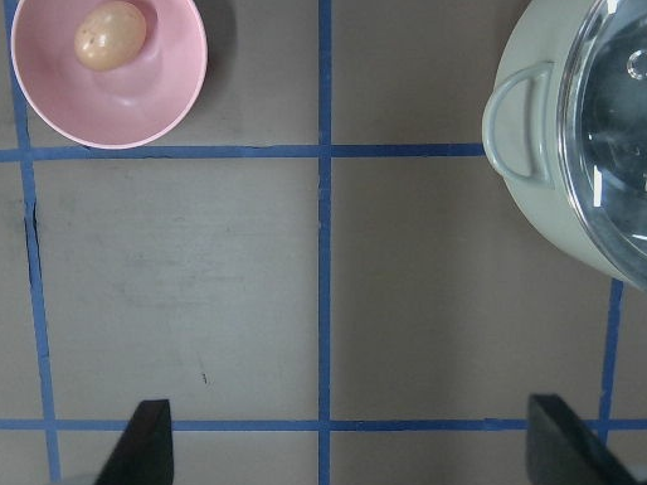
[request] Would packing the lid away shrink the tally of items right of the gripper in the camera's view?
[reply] Yes
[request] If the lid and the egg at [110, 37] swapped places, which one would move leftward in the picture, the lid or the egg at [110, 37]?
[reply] The lid
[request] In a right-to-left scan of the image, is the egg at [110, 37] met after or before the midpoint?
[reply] After
